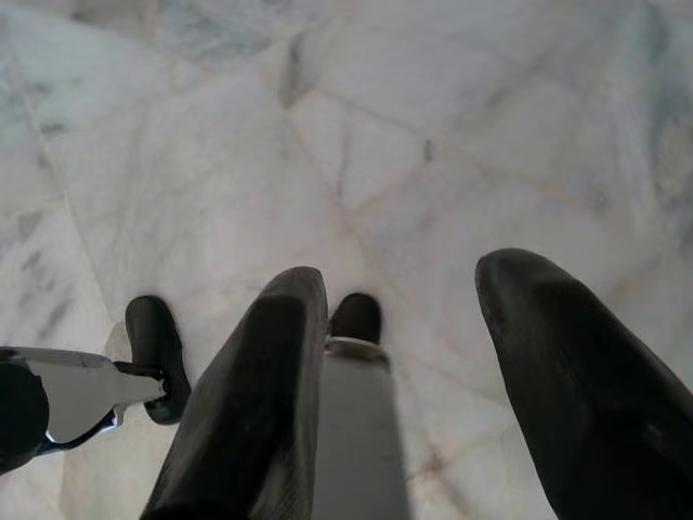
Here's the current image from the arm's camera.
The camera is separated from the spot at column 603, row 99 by 65.1 cm.
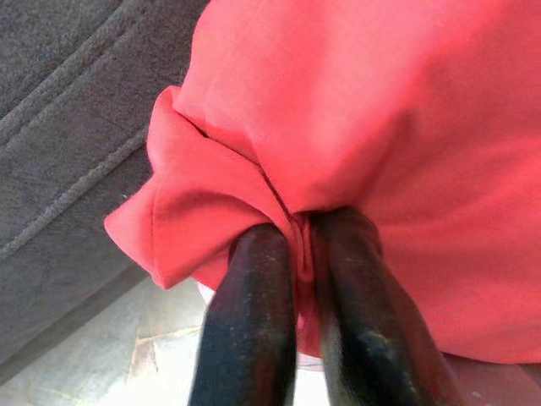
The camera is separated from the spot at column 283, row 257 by 6.9 cm.
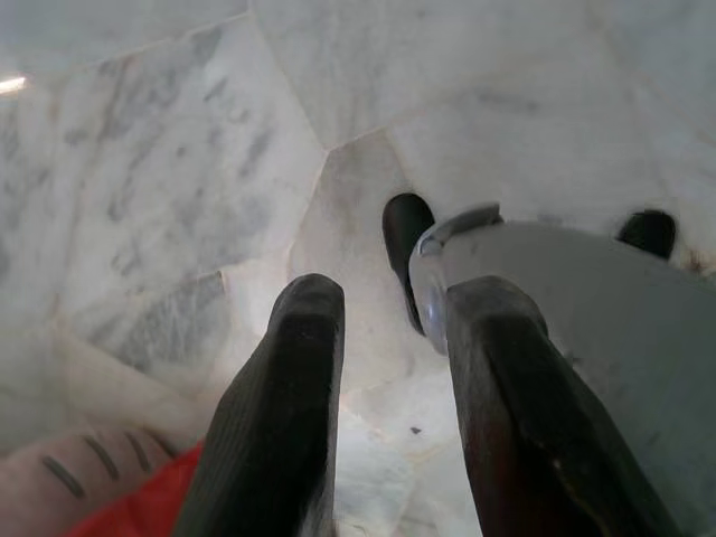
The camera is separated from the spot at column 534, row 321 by 8.3 cm.
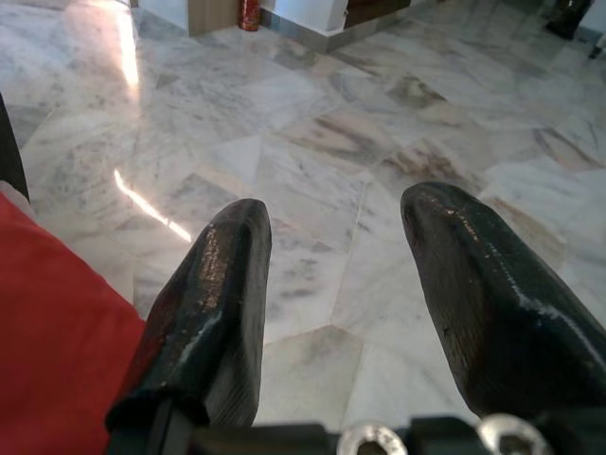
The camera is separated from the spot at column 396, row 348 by 84.2 cm.
